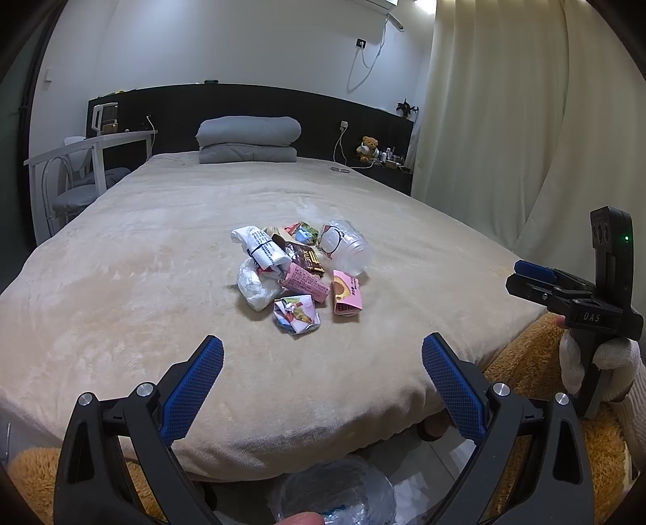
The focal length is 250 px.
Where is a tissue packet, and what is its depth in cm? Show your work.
Position in the image: (294, 314)
Opposite edges: (275, 319), (315, 310)
Span in the image = sqrt((315 - 275)**2 + (319 - 310)**2) = 41 px
True span ~ 5.1 cm
Depth = focal length * true span / span in the image = 250 * 5.1 / 41 = 31.1 cm
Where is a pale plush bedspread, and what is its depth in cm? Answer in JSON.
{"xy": [117, 298], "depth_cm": 25.6}
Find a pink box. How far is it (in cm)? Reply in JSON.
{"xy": [346, 292], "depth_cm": 33.4}
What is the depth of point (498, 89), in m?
1.042
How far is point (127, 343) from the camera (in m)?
0.209
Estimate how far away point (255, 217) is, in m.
0.541
